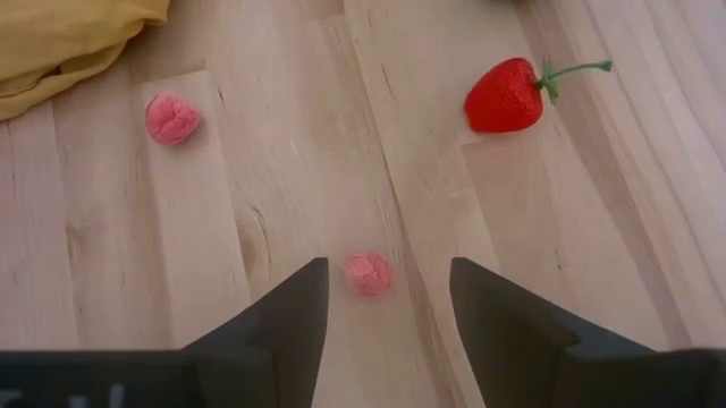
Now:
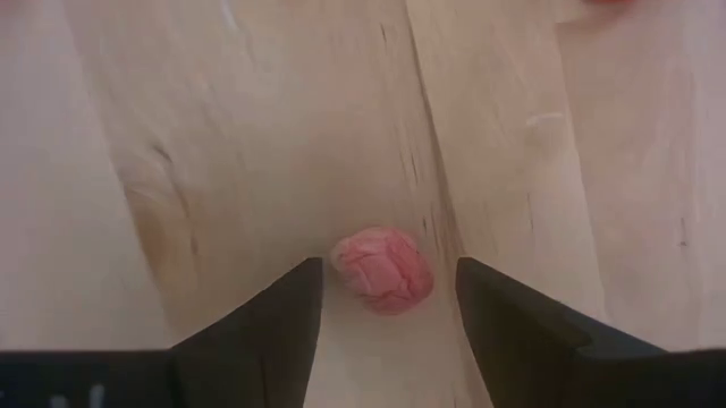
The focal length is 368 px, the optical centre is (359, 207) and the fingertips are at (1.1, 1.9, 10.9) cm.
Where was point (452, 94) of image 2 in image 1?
[406, 181]
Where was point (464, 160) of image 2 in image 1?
[414, 215]
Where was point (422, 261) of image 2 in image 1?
[389, 267]
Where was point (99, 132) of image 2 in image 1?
[228, 200]
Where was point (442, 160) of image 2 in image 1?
[402, 214]
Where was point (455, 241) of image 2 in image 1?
[411, 259]
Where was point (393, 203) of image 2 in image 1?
[374, 238]
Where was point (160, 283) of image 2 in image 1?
[250, 279]
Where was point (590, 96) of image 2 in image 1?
[486, 181]
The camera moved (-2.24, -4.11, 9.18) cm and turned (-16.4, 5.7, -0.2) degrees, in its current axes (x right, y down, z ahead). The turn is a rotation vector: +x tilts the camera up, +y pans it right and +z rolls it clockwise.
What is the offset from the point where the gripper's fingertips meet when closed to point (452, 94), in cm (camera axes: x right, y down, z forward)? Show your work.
Match in image 1: (406, 181)
Lens distortion: small
Without the rotation = (406, 181) rotated by (16.4, -5.7, 0.2) degrees = (371, 71)
Disparity in x = 371 - 452 = -81 px
Pixels from centre = 371 - 359 = 12 px
Depth = (focal length * move right - pixels from centre * move ahead) / disparity = (368 * (-2.24) - 12 * 9.18) / (-81) = (-824.32 - 110.16) / (-81) = -934.48 / (-81) = 11.5 cm
Right of the camera = (x - centre x) * depth / focal length = (452 - 359) * 11.5 / 368 = 2.9 cm
Down from the camera = (y - centre y) * depth / focal length = (94 - 207) * 11.5 / 368 = -3.5 cm
From the fingertips = (right, down, depth) - fingertips = (2.9, -3.5, 11.5) - (1.1, 1.9, 10.9) = (1.8, -5.4, 0.6) cm
Is that point where the fingertips would close? no
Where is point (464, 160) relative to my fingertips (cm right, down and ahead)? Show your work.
Match in image 1: (414, 215)
Lens distortion: small
Without the rotation = (414, 215) rotated by (16.4, -5.7, 0.2) degrees = (378, 108)
Disparity in x = 378 - 464 = -86 px
Pixels from centre = 378 - 359 = 19 px
Depth = (focal length * move right - pixels from centre * move ahead) / disparity = (368 * (-2.24) - 19 * 9.18) / (-86) = (-824.32 - 174.42) / (-86) = -998.74 / (-86) = 11.6 cm
Right of the camera = (x - centre x) * depth / focal length = (464 - 359) * 11.6 / 368 = 3.3 cm
Down from the camera = (y - centre y) * depth / focal length = (160 - 207) * 11.6 / 368 = -1.5 cm
From the fingertips = (right, down, depth) - fingertips = (3.3, -1.5, 11.6) - (1.1, 1.9, 10.9) = (2.2, -3.4, 0.7) cm
Is that point where the fingertips would close? no
